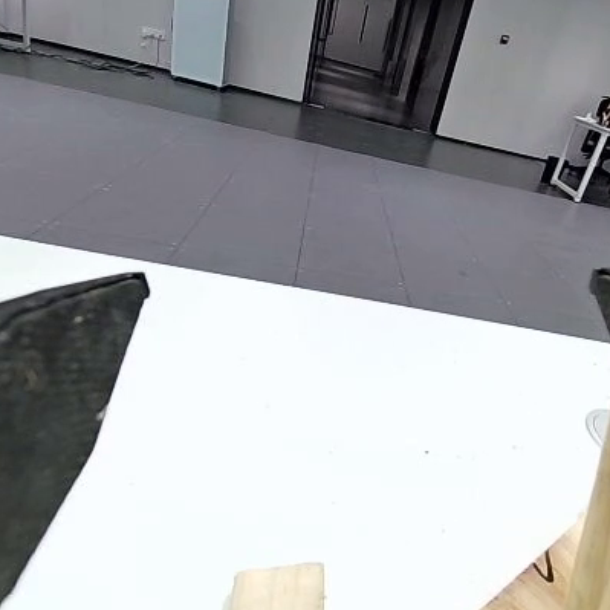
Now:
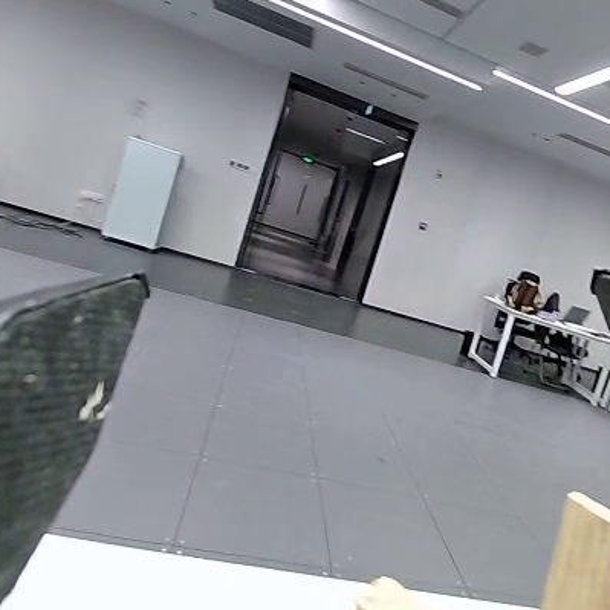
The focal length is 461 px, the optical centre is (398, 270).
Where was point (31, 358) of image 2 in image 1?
on the gripper
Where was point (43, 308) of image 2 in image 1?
on the gripper
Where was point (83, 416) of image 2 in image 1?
on the gripper
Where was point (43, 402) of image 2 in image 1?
on the gripper
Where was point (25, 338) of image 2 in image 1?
on the gripper
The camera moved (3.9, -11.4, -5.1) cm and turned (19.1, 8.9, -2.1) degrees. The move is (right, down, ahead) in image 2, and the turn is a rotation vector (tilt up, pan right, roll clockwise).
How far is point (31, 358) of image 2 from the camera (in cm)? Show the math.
In image 1: it moves with the camera, so can't triangulate
Depth by eye ≈ 6.2 cm
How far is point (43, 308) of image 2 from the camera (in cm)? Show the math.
In image 1: it moves with the camera, so can't triangulate
Depth by eye ≈ 6.5 cm
